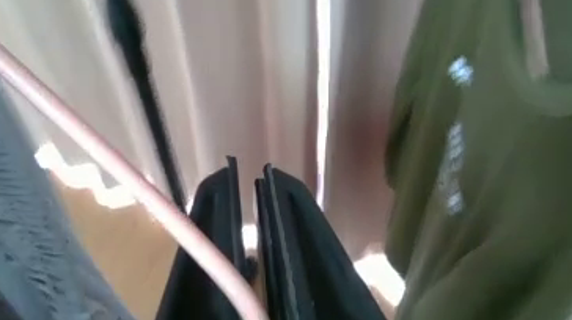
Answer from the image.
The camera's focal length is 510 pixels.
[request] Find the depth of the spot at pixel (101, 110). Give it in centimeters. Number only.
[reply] 101.4
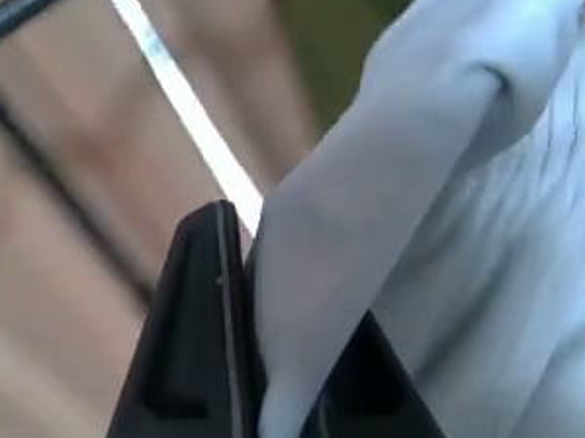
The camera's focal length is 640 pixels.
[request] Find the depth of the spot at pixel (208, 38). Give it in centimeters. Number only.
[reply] 71.4
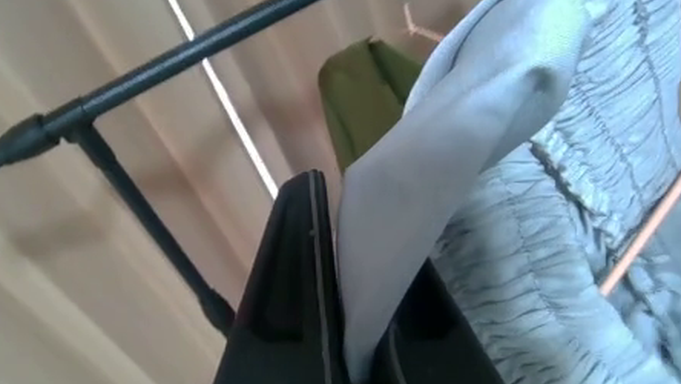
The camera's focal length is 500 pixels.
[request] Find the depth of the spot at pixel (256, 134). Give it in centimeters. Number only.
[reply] 75.7
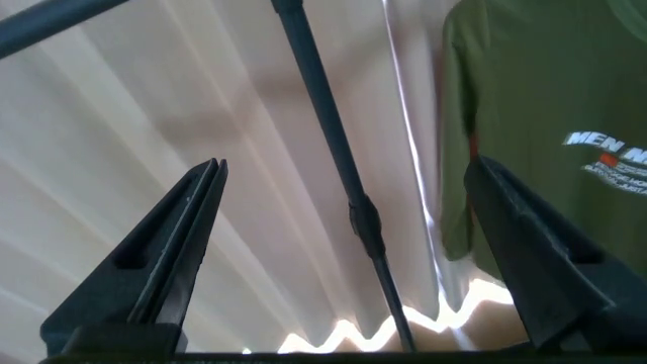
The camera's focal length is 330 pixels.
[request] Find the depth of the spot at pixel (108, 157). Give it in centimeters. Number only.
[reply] 57.3
